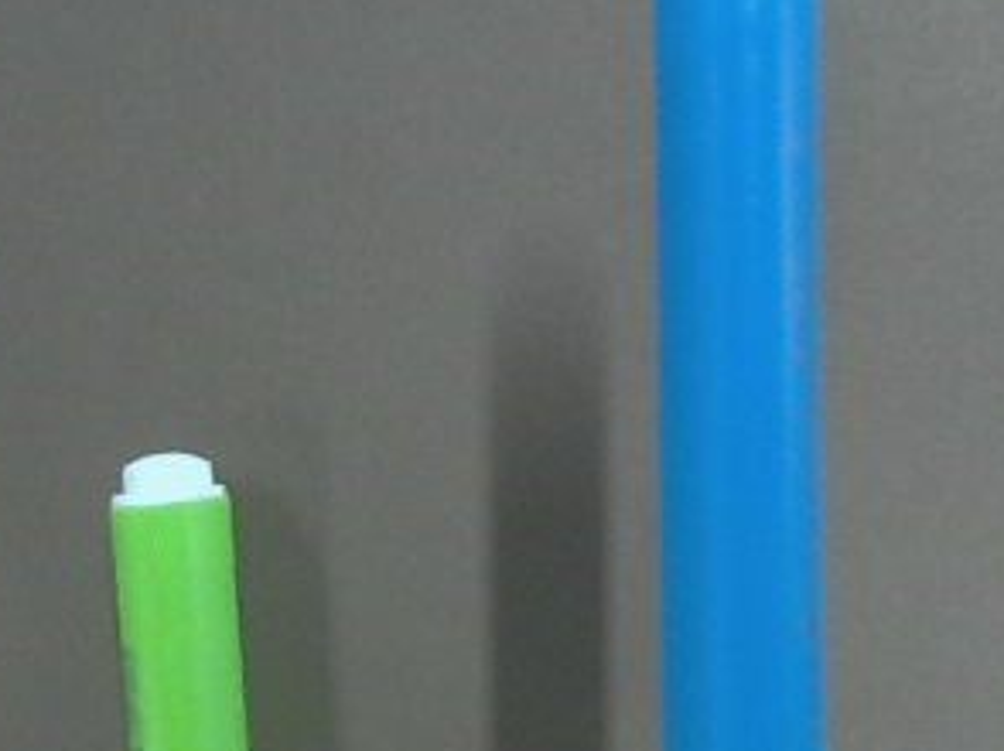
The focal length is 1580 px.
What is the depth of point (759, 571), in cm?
12.7
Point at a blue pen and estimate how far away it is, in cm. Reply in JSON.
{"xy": [735, 483], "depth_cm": 12.7}
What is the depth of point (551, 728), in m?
0.210
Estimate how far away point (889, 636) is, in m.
0.209
